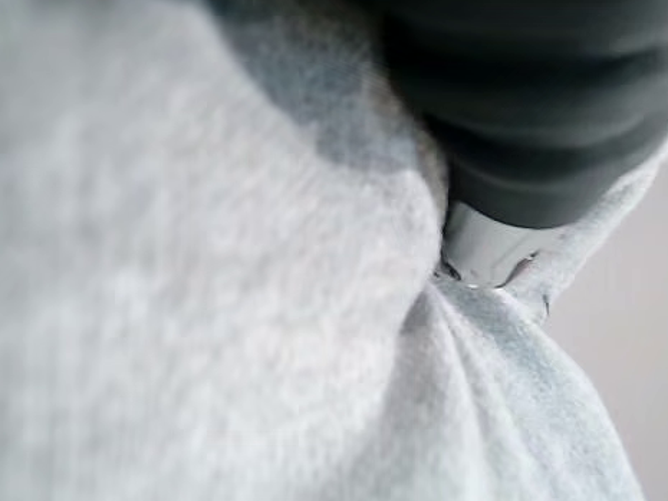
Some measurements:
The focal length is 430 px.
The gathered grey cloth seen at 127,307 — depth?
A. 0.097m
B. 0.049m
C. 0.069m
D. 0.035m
B
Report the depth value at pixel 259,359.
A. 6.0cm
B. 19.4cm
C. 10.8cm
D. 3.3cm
A
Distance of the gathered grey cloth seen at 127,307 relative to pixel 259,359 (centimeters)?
1.9cm
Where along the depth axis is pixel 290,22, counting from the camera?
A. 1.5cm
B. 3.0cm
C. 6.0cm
C
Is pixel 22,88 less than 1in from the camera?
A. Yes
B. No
B
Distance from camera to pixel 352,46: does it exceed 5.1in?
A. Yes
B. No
B
